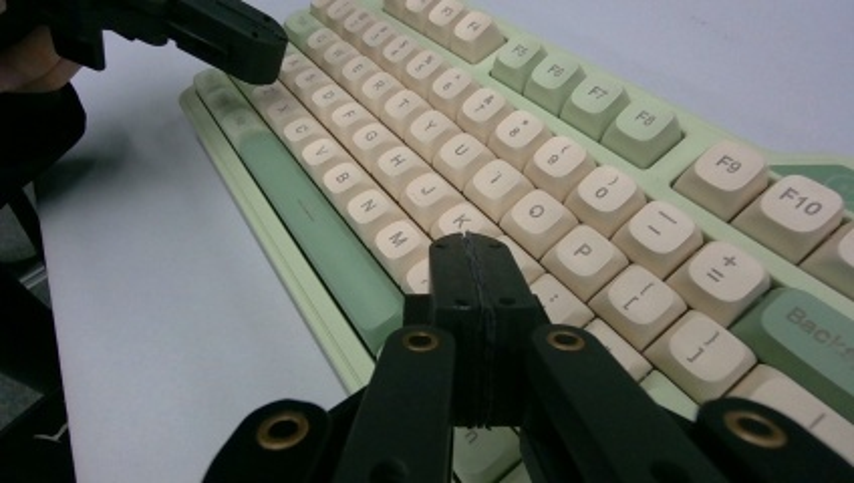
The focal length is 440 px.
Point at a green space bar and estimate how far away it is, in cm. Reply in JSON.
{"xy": [363, 288], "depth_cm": 13.7}
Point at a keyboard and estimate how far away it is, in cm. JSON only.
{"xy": [434, 127], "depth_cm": 16.5}
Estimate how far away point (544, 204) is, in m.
0.135
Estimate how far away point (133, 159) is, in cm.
24.7
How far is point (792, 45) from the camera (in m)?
0.193
